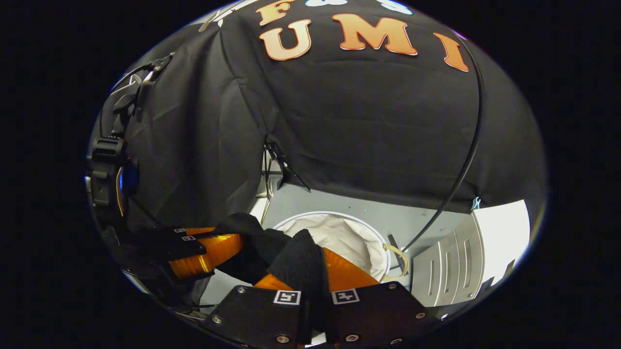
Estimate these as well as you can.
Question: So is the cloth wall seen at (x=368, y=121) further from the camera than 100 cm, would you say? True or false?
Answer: false

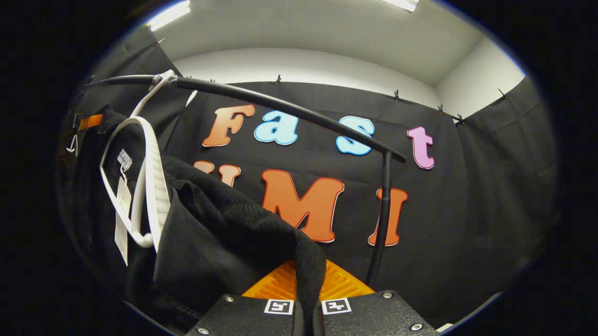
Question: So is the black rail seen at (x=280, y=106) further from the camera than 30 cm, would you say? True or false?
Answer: false

